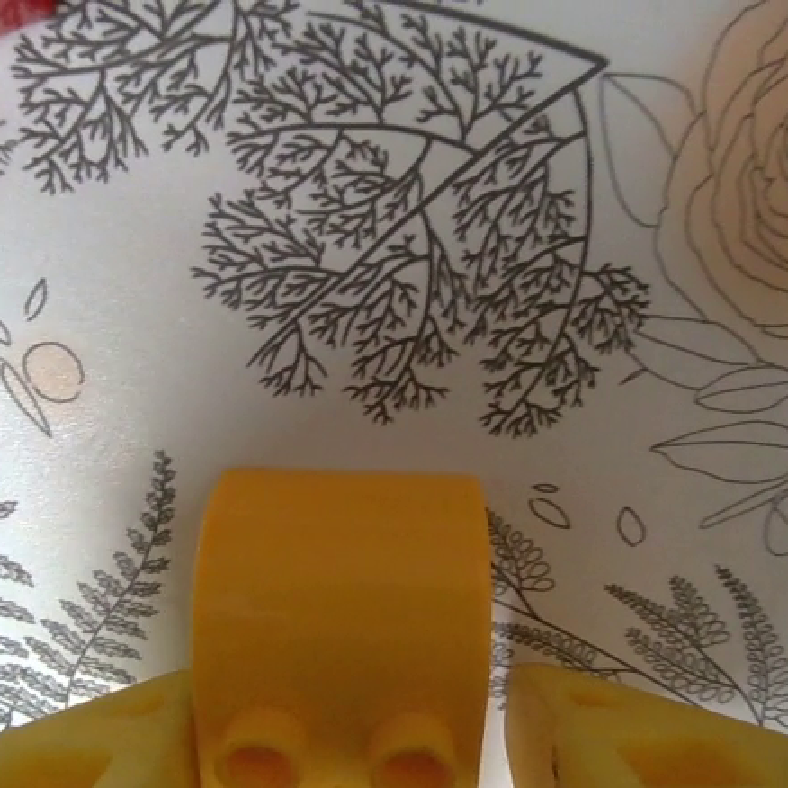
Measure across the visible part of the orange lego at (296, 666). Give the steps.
Actual size ≈ 3.1 cm
Edge pixels: (193, 666), (486, 666)
Apparent size = 486 - 193 = 293 px
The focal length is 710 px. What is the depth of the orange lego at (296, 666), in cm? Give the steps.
Distance = focal length * actual size / apparent size = 710 * 3.1 / 293 = 7.5 cm
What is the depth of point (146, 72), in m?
0.070
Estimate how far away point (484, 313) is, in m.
0.078
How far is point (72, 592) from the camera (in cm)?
9.3
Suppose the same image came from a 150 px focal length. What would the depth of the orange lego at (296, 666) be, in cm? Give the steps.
Distance = focal length * actual size / apparent size = 150 * 3.1 / 293 = 1.6 cm
